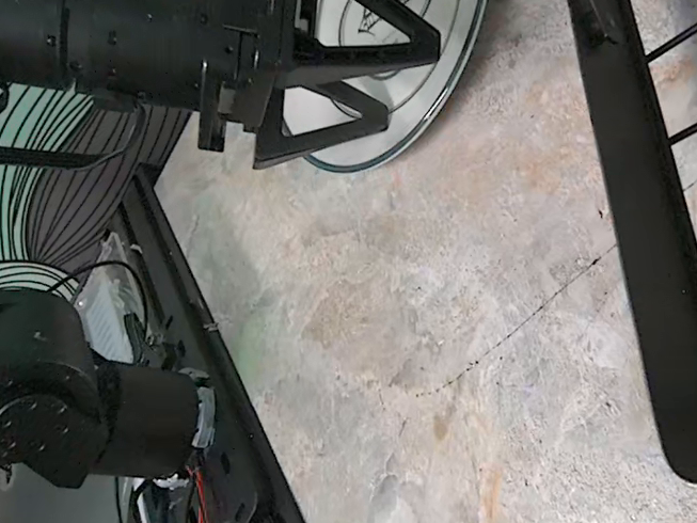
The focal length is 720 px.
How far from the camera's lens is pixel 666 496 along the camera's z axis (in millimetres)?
241

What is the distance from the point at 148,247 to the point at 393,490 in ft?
1.264

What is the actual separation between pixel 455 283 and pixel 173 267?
0.331 metres

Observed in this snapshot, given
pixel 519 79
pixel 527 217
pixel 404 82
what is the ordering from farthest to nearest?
pixel 404 82 → pixel 519 79 → pixel 527 217

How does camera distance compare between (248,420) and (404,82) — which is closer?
(404,82)

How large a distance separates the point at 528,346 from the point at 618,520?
0.255 feet

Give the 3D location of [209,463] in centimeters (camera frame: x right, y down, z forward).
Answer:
(-7.9, 11.5, 46.9)

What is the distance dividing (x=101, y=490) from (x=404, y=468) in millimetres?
333

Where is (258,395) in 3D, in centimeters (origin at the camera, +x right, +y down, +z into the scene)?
(-5.0, 7.7, 46.7)

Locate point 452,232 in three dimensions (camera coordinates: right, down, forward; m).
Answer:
(0.055, -0.014, 0.363)

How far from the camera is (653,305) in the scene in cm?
19.6

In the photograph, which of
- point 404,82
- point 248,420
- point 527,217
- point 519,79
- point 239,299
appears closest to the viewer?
point 527,217

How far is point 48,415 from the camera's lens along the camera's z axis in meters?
0.407

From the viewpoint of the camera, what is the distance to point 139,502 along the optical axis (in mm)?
535

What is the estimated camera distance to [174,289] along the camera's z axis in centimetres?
59.7

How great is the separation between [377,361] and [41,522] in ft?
1.386

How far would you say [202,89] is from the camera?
32.3cm

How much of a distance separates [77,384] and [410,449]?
0.182 meters

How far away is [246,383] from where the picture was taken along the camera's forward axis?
48.5 cm

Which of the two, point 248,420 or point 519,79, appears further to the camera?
point 248,420

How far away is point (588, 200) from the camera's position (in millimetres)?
298

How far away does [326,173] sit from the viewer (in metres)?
0.473
